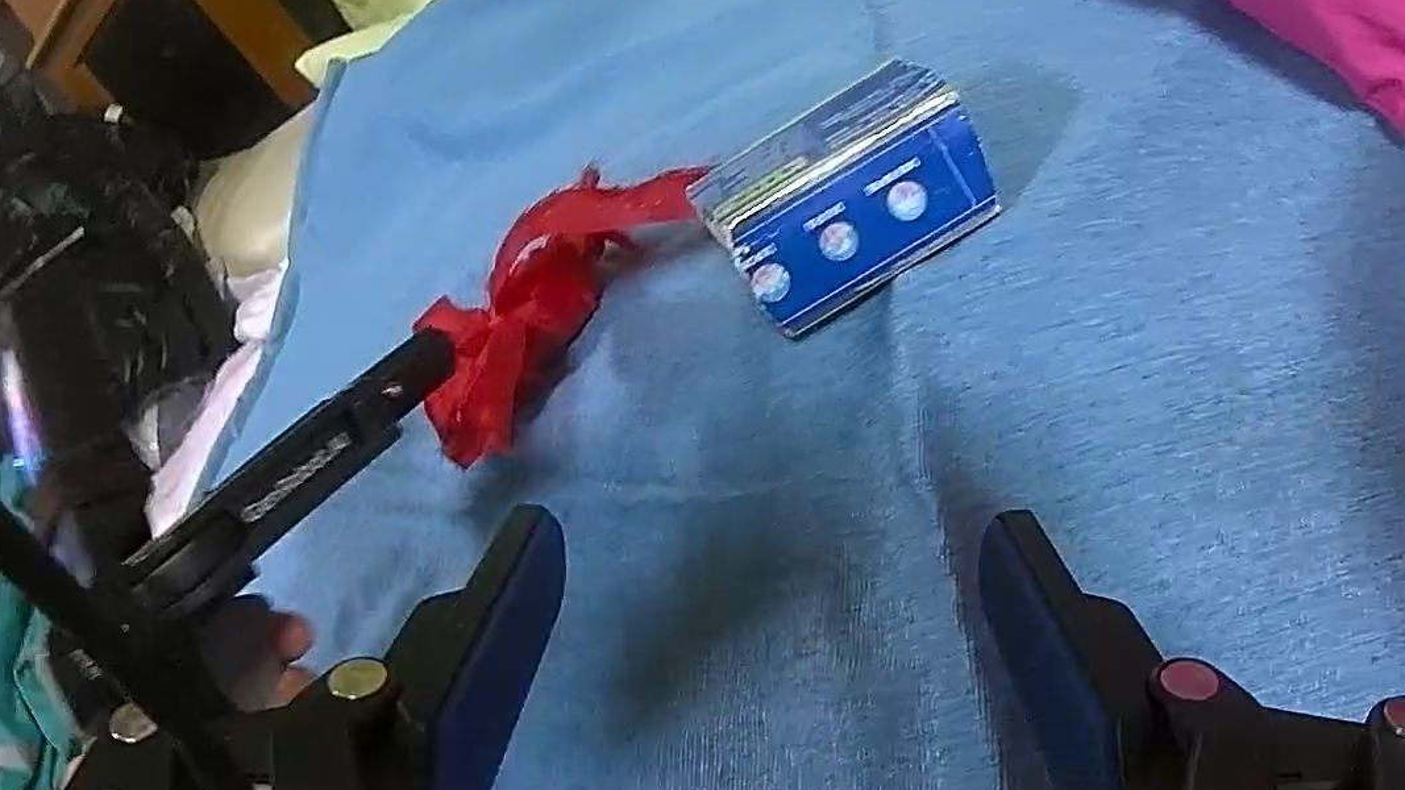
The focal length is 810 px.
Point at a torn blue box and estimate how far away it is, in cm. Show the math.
Position in the image: (855, 199)
Opposite edges: (735, 268), (971, 119)
Size in pixels = √((971 − 735)² + (268 − 119)²) = 279 px
Actual size ≈ 8.6 cm
Distance from the camera = focal length × actual size / size in pixels = 810 × 8.6 / 279 = 25.0 cm
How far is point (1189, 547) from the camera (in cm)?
15.9
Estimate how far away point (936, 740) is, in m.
0.160
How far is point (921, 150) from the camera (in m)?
0.239
